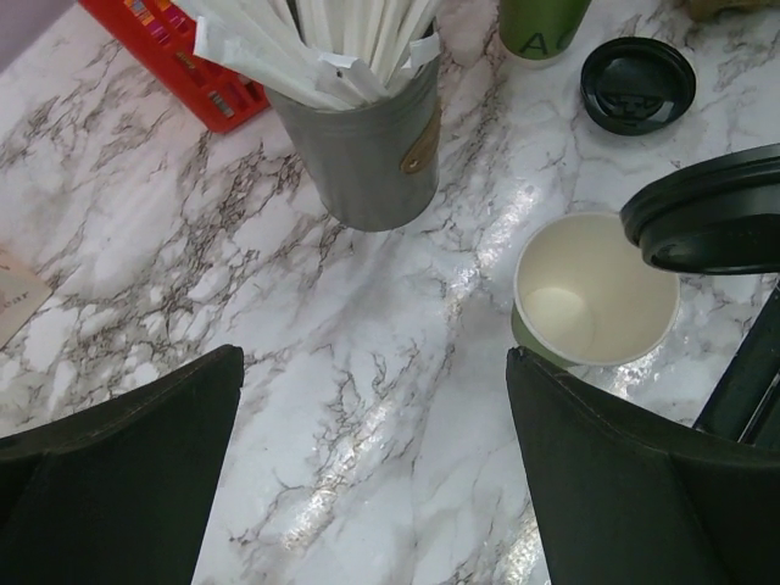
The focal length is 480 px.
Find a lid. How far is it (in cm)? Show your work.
Pixel: (638, 82)
Edges: (581, 85), (695, 85)
Size in the image = 695 - 581 = 114 px
Real size ≈ 9.0 cm
Distance from the camera = focal length × real size / size in the image = 480 × 9.0 / 114 = 37.9 cm
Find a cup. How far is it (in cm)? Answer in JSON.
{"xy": [594, 307], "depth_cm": 35.9}
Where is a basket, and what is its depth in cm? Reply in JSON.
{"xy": [155, 31], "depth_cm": 30.8}
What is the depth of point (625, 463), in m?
0.075
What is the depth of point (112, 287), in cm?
41.0
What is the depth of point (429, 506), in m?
0.340
